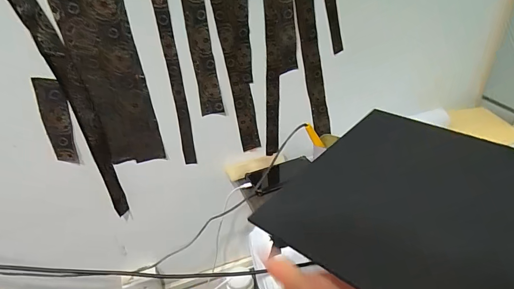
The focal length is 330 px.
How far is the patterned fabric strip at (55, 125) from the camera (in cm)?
62.4
